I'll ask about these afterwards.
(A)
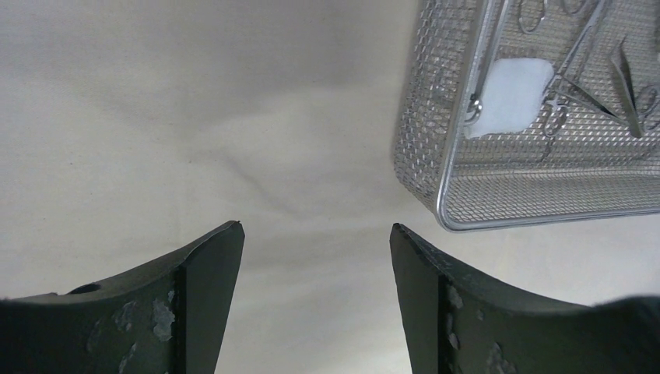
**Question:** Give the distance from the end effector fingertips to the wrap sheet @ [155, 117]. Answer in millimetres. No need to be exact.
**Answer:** 114

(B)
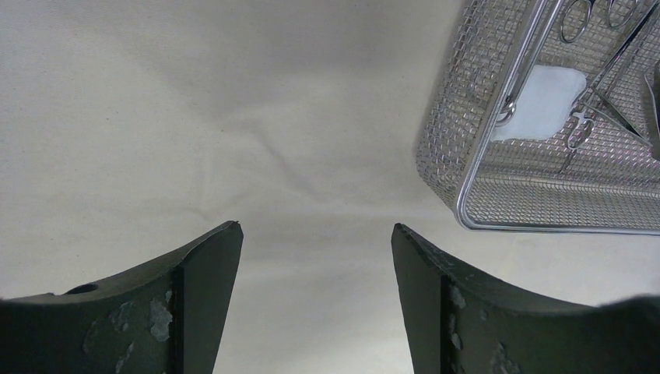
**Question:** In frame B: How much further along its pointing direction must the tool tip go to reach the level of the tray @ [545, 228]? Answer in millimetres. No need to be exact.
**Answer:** 46

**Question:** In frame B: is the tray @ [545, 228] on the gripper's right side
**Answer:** yep

